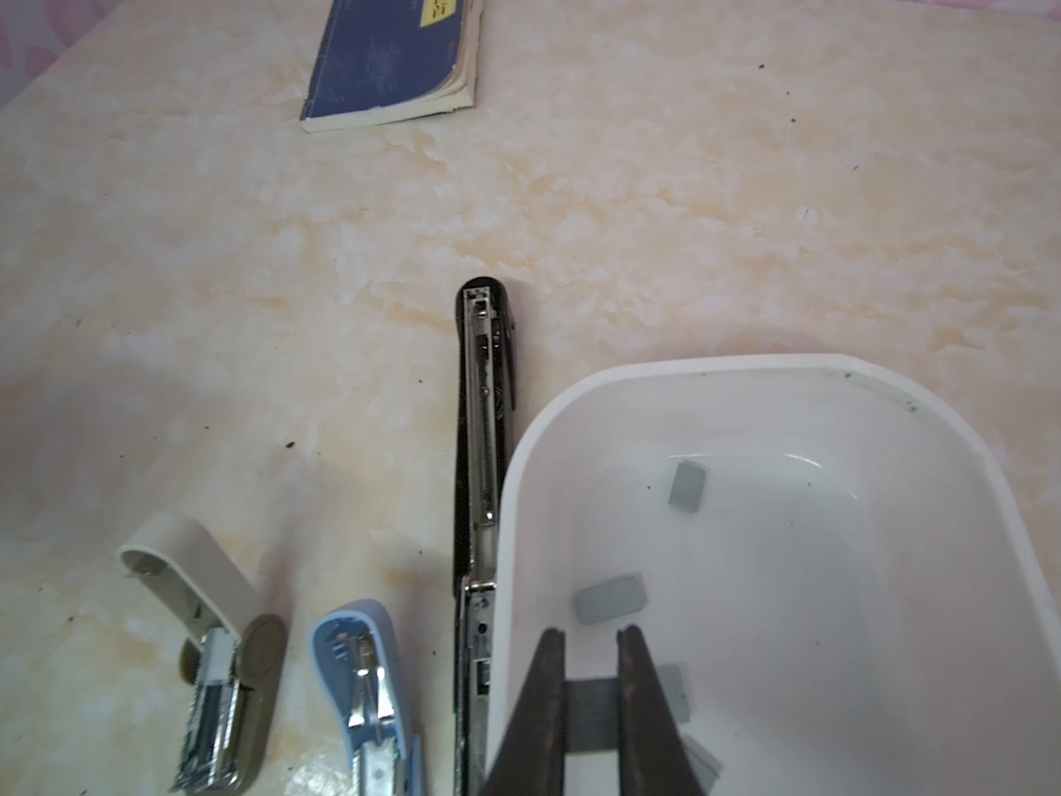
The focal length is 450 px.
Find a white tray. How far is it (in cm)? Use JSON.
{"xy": [849, 611], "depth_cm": 18.6}
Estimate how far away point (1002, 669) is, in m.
0.137
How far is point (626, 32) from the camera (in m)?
0.345
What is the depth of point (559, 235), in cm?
27.6
